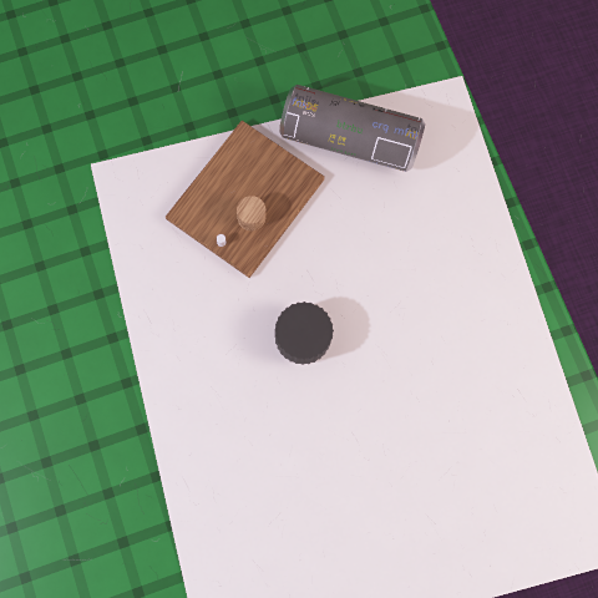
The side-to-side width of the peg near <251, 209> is 28 mm.
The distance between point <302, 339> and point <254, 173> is 177 mm.
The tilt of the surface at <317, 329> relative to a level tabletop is 0 degrees.
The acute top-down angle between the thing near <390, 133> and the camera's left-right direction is 16 degrees.
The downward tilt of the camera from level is 76 degrees.
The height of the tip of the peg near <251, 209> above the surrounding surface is 22 mm.
